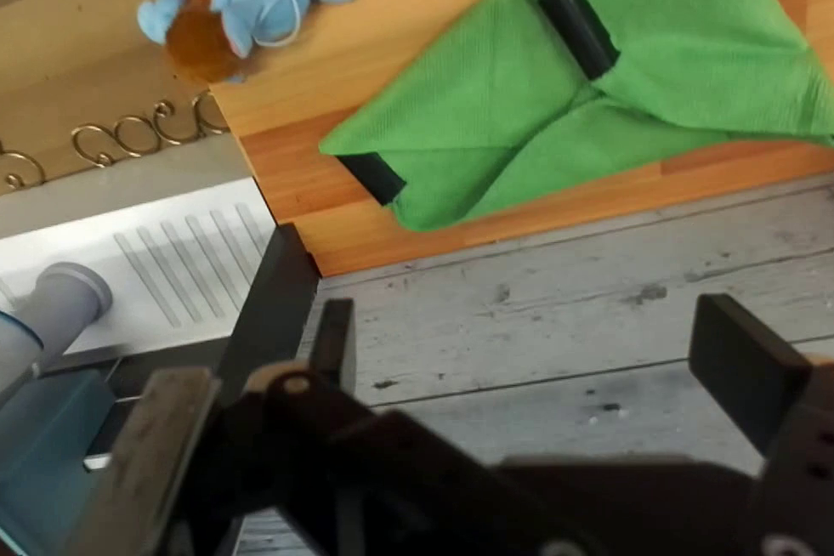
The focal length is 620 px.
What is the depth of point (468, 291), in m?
0.38
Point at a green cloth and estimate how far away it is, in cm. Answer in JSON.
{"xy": [490, 125], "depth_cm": 34.8}
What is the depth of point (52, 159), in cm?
52.0
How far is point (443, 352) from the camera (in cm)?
34.2
